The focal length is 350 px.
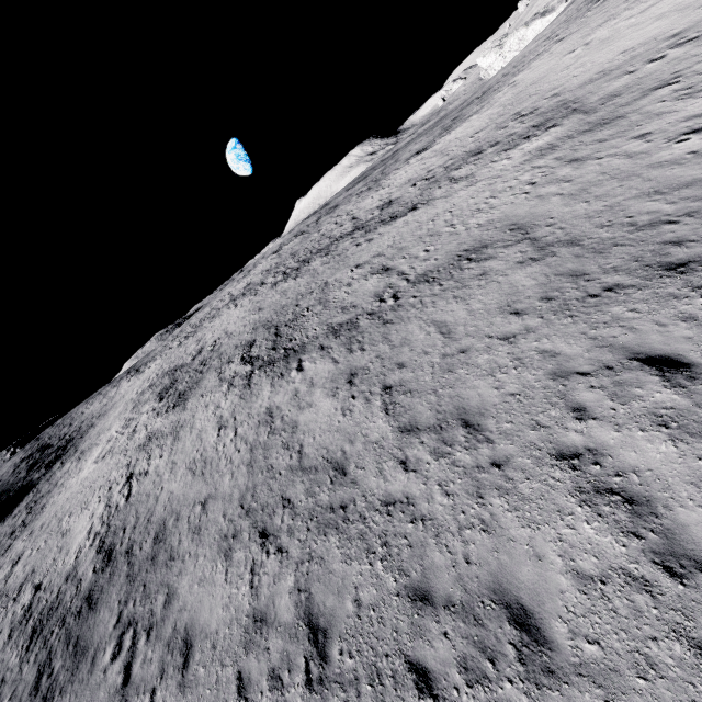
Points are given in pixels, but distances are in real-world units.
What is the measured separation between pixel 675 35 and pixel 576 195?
12473mm

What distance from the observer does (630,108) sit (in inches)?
607

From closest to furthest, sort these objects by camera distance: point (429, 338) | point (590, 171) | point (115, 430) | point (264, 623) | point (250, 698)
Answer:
point (250, 698)
point (264, 623)
point (429, 338)
point (590, 171)
point (115, 430)

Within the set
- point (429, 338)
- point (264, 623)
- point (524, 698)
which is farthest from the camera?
point (429, 338)

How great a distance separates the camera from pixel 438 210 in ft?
70.6

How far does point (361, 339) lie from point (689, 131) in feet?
44.6

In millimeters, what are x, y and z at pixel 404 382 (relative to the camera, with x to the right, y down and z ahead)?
(1773, 1042, 11695)

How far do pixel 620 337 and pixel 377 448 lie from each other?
264 inches

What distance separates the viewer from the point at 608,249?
10523 millimetres

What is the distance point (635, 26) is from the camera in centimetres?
2103

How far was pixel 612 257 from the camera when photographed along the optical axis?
10203 mm

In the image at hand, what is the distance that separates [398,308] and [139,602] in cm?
1400

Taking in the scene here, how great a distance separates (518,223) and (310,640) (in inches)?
614

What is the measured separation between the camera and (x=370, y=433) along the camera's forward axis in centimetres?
1084

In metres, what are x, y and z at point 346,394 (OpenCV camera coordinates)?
(-0.18, 1.62, 13.15)

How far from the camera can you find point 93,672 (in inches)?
398

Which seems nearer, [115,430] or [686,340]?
[686,340]

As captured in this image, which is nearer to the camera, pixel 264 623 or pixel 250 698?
pixel 250 698

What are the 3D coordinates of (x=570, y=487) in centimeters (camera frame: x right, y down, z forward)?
(418, 259, 666)

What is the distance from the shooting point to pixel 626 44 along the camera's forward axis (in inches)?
798

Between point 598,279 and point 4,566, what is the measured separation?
35.8 meters

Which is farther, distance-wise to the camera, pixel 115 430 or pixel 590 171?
pixel 115 430

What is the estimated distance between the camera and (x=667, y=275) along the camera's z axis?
8.71m
